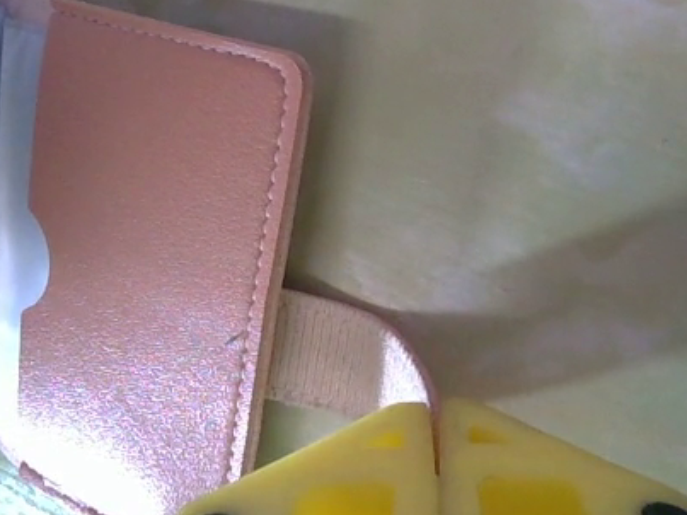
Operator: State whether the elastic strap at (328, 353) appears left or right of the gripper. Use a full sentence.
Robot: With respect to the fingers, the elastic strap at (328, 353) is located on the left.
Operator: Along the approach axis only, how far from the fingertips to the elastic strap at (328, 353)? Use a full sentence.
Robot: In the gripper's forward direction, the gap from the tips to the elastic strap at (328, 353) measures 2.5 centimeters.
